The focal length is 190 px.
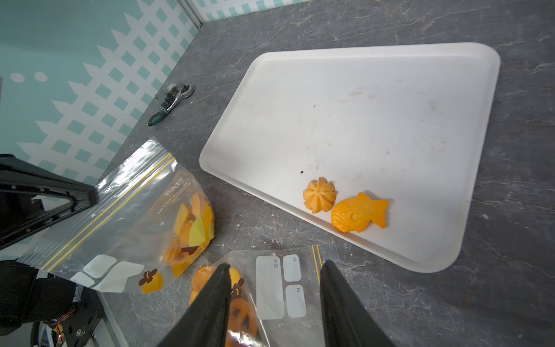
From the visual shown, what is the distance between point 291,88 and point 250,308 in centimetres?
32.4

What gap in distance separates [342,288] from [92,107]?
30.06 inches

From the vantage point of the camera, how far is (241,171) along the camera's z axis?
33.4cm

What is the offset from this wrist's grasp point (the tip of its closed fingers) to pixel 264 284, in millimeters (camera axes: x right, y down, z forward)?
(-9, 70, 121)

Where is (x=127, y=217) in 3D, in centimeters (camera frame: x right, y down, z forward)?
(-14.9, 4.7, 19.9)

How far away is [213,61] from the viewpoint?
1.758 ft

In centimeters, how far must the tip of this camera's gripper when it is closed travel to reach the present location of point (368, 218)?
15.9

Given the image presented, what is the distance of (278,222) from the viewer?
27.2 centimetres

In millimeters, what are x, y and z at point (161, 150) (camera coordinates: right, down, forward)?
(-119, -17, 208)

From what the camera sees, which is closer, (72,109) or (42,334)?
(42,334)

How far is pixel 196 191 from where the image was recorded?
0.807 feet

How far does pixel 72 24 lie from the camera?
493mm

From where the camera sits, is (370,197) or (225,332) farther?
(370,197)

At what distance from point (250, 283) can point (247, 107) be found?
0.965 ft

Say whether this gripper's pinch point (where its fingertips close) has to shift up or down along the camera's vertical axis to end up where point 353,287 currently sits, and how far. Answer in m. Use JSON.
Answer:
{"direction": "down", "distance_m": 0.069}

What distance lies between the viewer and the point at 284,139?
32.2 cm

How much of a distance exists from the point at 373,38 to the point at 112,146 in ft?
2.490

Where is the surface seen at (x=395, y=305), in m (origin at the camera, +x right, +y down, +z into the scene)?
(0.120, 0.124, 0.189)

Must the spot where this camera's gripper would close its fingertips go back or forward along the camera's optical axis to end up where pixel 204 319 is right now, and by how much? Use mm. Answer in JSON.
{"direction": "back", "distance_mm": 26}

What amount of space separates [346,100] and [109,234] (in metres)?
0.339

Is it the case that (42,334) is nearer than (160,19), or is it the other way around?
(42,334)

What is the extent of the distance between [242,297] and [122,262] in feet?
0.446

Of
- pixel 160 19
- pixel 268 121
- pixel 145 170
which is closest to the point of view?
pixel 145 170

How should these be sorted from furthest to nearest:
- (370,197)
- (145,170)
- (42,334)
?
(42,334)
(370,197)
(145,170)

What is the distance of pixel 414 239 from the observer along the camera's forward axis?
0.653ft

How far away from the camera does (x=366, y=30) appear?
347mm

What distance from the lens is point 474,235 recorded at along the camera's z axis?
0.607 feet
